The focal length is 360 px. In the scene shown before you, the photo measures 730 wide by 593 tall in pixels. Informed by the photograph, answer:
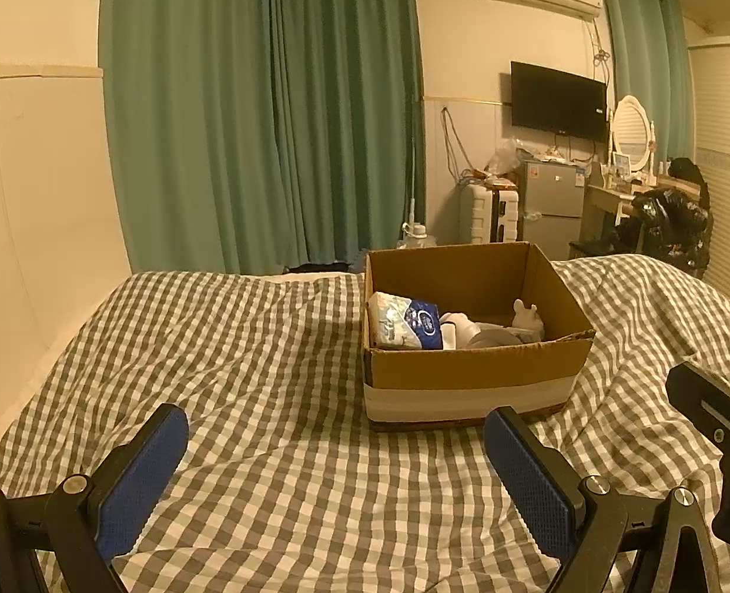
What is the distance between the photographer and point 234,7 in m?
1.291

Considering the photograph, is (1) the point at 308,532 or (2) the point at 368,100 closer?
(1) the point at 308,532

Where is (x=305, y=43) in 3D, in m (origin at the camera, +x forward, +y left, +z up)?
(1.957, 0.357, 1.693)

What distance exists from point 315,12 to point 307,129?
88.1 cm

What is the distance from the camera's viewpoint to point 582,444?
11.04 inches

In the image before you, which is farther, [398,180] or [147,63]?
[398,180]

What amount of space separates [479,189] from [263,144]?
1315mm

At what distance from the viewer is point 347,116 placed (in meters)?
2.162

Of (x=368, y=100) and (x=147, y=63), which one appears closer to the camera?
(x=147, y=63)

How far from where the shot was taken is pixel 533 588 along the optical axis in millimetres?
157

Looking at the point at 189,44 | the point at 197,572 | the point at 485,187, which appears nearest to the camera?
the point at 197,572

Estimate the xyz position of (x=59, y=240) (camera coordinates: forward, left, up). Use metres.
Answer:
(0.531, 0.614, 0.120)

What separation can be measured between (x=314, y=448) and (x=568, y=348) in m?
0.249

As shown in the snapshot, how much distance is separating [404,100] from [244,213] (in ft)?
4.348

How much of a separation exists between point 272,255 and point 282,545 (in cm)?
192.6

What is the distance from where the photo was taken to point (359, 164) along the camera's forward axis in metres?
2.303

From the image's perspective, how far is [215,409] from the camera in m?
0.326

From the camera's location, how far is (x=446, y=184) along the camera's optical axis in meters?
2.262

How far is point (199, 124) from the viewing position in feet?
3.936

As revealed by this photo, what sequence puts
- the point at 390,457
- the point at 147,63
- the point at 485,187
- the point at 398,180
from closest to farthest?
the point at 390,457 → the point at 147,63 → the point at 485,187 → the point at 398,180

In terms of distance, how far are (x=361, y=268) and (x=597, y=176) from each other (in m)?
1.718

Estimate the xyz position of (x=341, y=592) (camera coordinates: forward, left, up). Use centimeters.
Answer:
(16.4, 1.0, -17.8)

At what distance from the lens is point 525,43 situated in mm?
1801
